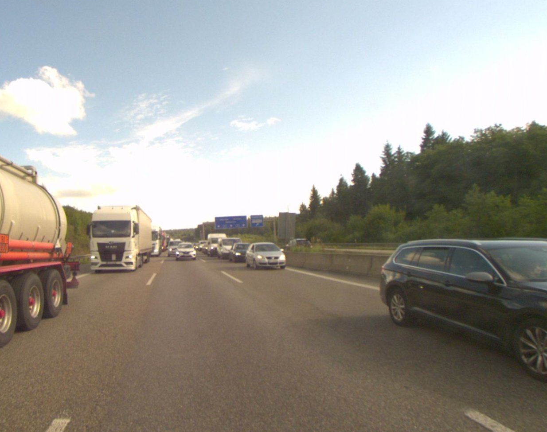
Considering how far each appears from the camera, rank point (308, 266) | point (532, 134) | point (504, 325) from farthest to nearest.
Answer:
point (532, 134) → point (308, 266) → point (504, 325)

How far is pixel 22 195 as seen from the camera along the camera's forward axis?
715cm

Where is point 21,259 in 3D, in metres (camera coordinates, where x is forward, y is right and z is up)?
(6.48, -4.61, -0.79)

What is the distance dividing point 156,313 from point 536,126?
90173 millimetres

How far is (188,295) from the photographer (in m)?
12.4

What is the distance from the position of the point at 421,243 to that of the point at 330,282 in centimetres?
3328

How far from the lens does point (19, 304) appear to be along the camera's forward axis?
20.0 ft

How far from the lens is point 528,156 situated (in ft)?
266

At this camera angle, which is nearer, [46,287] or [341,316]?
[46,287]

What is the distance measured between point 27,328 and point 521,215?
43.9 m

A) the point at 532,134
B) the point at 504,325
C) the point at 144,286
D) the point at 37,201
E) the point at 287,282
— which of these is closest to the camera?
the point at 504,325

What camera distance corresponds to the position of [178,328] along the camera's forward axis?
7565mm

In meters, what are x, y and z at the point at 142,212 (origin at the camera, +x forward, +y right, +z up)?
(25.68, -8.82, 0.24)

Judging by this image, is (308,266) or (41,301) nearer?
(41,301)

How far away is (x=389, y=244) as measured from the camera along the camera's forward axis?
59.9m

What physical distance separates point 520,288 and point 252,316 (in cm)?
464

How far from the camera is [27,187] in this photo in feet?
27.7

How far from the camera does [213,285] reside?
15.1 metres

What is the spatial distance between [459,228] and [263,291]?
133 feet

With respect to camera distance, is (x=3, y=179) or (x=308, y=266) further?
(x=308, y=266)

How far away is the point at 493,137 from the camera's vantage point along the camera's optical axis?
295ft

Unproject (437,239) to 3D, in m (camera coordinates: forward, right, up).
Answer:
(50.60, 17.14, -2.91)

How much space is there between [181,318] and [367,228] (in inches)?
2378
